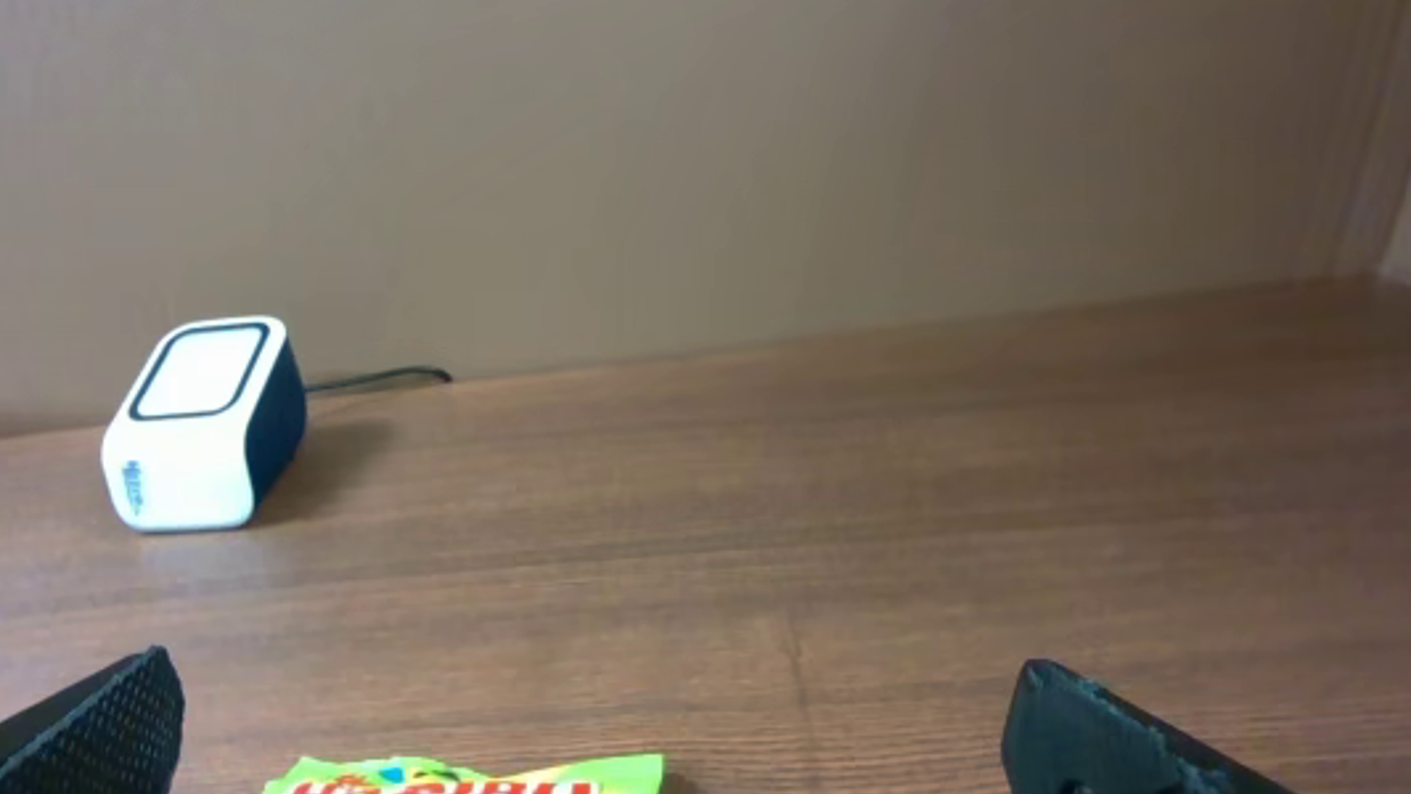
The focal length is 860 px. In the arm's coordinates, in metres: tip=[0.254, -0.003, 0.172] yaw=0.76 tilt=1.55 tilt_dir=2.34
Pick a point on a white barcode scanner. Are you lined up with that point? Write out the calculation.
White barcode scanner: pixel (210, 424)
Spot straight below the gripper: below the image
Gap right in the image ≈ -0.237 m
Gap up in the image ≈ 0.352 m
Image right, in the arm's axes = (cos(yaw), sin(yaw)) = (cos(0.76), sin(0.76)) = (0.725, 0.689)
Image up, in the arm's axes = (-sin(yaw), cos(yaw)) = (-0.689, 0.725)
Move = gap right × image right + gap up × image up = -0.237 × (0.725, 0.689) + 0.352 × (-0.689, 0.725) = (-0.414, 0.092) m
Target = tip + move = (0.254, -0.003) + (-0.414, 0.092) = (-0.160, 0.089) m
Length of the move = √((-0.414)² + 0.092²) = 0.424 m
Lined up (within 0.02 m)? 0.424 ≥ 0.02, so no
